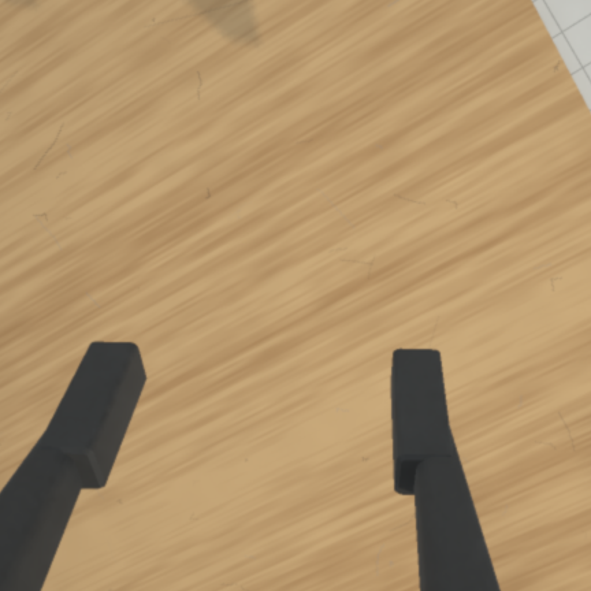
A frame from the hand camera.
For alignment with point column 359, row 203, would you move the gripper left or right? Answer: right
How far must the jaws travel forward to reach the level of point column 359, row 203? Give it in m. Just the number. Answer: 0.055
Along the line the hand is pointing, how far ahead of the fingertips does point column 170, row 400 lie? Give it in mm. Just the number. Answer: 38
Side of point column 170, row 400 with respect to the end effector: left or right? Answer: left
